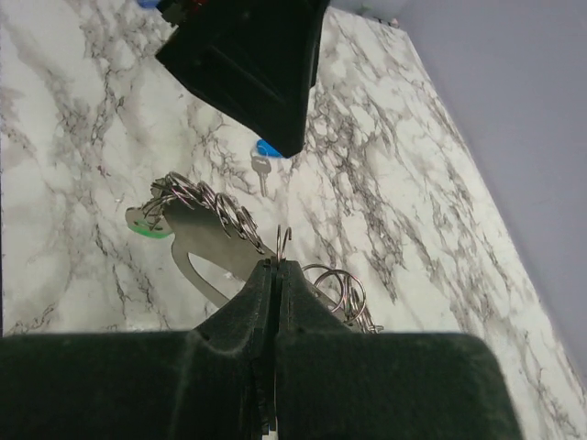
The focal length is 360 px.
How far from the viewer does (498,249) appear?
60.0 cm

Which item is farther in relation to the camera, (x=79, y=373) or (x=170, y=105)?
(x=170, y=105)

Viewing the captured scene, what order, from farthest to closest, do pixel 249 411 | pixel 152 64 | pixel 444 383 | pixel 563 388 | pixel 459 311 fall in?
pixel 563 388 → pixel 459 311 → pixel 152 64 → pixel 249 411 → pixel 444 383

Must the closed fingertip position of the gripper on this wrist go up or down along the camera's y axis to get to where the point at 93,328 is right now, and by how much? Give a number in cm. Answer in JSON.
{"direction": "down", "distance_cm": 6.4}

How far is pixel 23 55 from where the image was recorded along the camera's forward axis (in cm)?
34.7

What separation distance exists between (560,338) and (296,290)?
0.66 metres

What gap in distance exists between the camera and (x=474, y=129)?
0.69 m

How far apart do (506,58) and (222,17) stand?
0.68 metres

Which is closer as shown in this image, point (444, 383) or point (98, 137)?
point (444, 383)

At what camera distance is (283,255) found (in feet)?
1.27

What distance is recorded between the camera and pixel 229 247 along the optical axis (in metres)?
0.15

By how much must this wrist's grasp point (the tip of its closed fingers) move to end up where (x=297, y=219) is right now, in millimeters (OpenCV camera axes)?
(7, -23, 273)

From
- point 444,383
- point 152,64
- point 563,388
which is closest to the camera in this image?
point 444,383

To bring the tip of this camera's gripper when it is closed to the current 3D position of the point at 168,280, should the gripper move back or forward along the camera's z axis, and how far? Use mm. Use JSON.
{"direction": "forward", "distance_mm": 174}

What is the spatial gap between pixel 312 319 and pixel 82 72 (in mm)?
405

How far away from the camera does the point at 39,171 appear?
0.31 m

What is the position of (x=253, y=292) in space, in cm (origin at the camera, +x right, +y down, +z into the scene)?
(-1.2, 2.0, 10.3)

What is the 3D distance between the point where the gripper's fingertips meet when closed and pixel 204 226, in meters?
0.04

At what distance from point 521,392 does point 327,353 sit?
58.4 cm

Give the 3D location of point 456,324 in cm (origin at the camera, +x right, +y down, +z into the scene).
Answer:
(21.3, 13.6, 47.5)

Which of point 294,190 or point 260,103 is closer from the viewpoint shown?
point 260,103

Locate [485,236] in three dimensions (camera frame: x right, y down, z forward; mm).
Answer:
(316, 22, 597)

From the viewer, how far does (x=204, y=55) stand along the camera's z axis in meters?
0.15

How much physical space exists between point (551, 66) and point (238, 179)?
54.5 centimetres

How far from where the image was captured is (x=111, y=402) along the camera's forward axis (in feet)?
0.10

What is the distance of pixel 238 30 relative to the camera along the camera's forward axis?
14.8 cm

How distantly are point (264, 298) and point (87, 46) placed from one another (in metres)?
0.42
